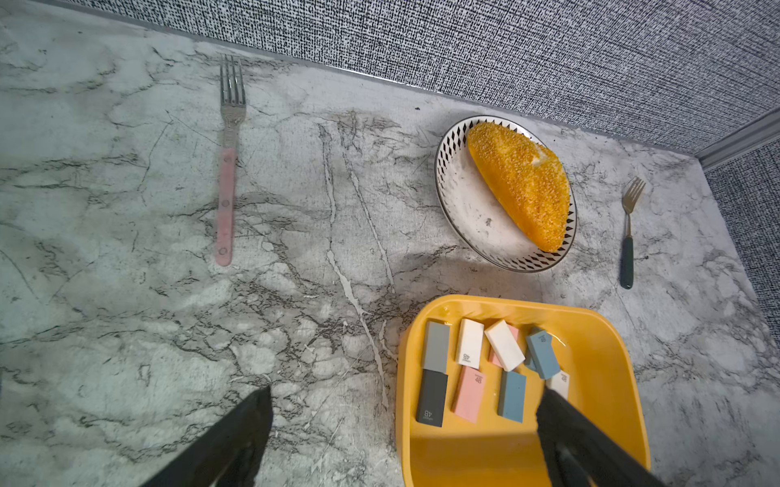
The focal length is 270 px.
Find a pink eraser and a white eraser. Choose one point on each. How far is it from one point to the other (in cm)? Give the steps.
Pink eraser: pixel (472, 379), depth ≈ 27.3 cm
White eraser: pixel (502, 340), depth ≈ 28.5 cm
Offset across the image ≈ 4.7 cm
Depth offset = 28.5 - 27.3 = 1.2 cm
Total distance = √(offset across the image² + depth offset²) = √(4.7² + 1.2²) = 4.9 cm
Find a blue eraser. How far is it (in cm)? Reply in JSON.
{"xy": [513, 381], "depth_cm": 28.6}
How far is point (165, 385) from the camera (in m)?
0.214
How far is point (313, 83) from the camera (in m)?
0.336
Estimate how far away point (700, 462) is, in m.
0.344
